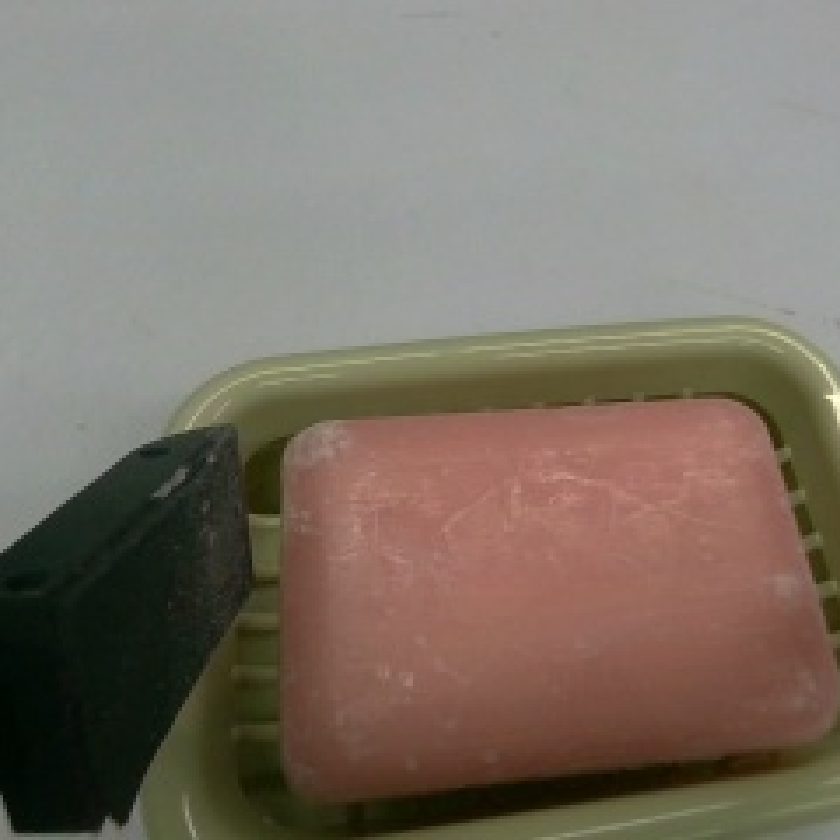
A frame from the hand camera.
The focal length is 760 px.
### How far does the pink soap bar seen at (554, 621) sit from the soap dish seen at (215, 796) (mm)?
52 mm.

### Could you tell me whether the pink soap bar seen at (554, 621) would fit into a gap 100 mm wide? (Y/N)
Y.

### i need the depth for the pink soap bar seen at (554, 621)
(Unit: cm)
10.2 cm.

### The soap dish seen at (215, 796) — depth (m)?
0.103 m.

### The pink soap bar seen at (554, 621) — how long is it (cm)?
7.3 cm.

